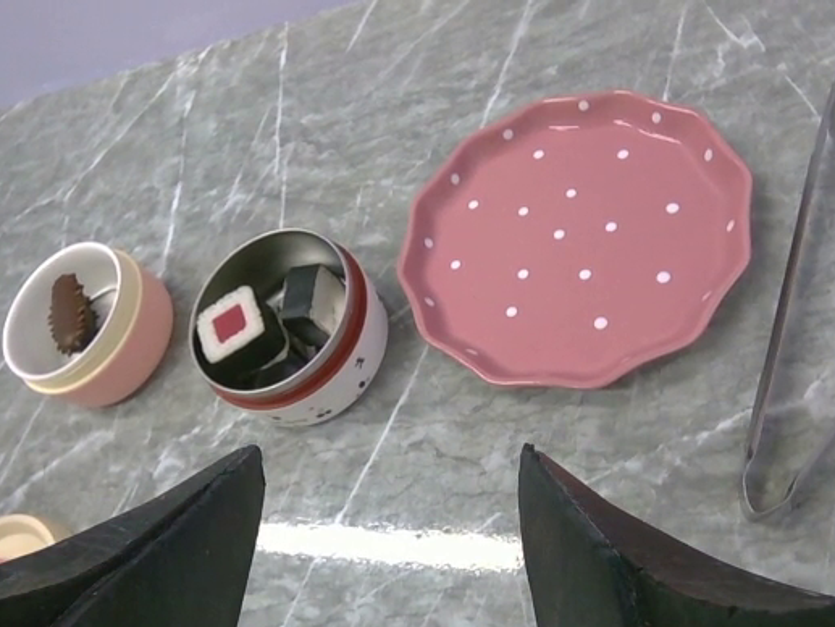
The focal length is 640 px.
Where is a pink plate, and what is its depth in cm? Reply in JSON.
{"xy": [579, 238], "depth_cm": 36.7}
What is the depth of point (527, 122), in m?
0.401
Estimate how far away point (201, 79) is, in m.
0.589
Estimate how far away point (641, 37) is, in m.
0.417
